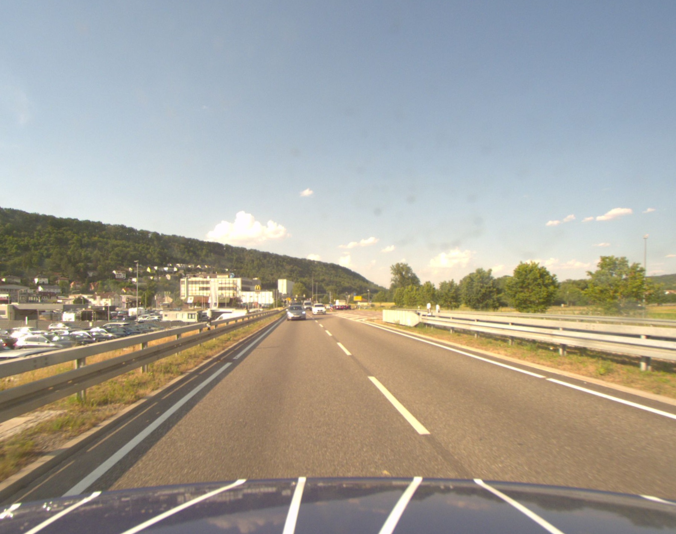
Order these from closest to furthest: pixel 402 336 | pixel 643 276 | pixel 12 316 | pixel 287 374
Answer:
1. pixel 287 374
2. pixel 402 336
3. pixel 643 276
4. pixel 12 316

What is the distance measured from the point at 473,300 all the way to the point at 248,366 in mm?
67376

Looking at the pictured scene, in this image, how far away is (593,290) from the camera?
4263 cm

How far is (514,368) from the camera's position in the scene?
903 cm

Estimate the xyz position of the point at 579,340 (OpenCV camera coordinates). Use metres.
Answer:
(5.37, 1.69, 8.20)

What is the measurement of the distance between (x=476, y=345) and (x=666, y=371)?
6554 mm

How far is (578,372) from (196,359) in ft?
29.5

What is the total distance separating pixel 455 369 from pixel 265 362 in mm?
5153

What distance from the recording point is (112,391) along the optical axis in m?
5.59

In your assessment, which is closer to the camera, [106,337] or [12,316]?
[106,337]

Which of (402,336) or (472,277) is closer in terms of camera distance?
(402,336)

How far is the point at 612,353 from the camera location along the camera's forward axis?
7.14 meters

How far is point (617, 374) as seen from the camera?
8.01 m

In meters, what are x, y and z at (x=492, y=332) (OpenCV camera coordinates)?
(5.32, 2.31, 12.44)

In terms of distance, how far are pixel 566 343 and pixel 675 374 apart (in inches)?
108

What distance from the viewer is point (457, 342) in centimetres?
1368

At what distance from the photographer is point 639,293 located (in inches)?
1494

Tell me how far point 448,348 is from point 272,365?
6824 millimetres

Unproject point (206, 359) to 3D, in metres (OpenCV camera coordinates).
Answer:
(-3.71, 2.57, 9.05)

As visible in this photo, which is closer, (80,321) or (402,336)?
(402,336)

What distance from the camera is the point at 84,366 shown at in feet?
14.7

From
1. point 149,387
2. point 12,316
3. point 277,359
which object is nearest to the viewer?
point 149,387

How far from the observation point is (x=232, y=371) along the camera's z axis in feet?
26.4
